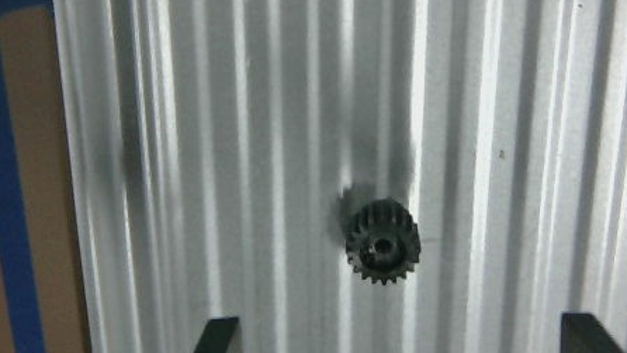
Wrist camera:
With the metal tray at 492,0 as reference, answer right or left: where is the small black bearing gear at 383,232 in the image?
left

Image-space vertical direction needed to move the metal tray at 492,0 onto the small black bearing gear at 383,232: up or down?
down

